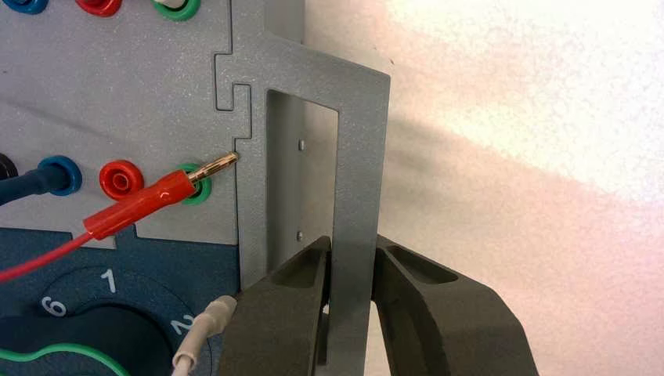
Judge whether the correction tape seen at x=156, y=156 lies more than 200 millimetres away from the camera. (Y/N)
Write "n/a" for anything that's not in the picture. n/a
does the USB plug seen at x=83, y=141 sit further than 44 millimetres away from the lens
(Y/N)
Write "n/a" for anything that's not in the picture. n/a
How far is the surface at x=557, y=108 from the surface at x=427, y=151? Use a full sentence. The surface at x=557, y=108 and the surface at x=427, y=151 are 67 millimetres apart.
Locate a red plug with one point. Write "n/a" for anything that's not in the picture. x=149, y=200
